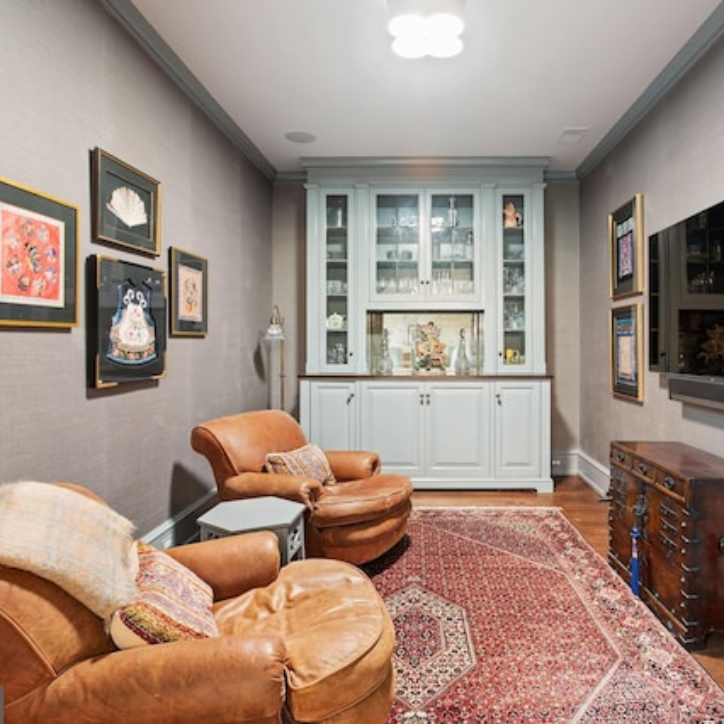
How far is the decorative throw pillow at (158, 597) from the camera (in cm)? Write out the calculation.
Edges: (108, 631), (219, 631)
True span ~ 29.3 cm
Span in pixels = 219 - 108 = 111 px
Focal length ~ 540 px
Distance = focal length * true span / span in pixels = 540 * 29.3 / 111 = 142.5 cm
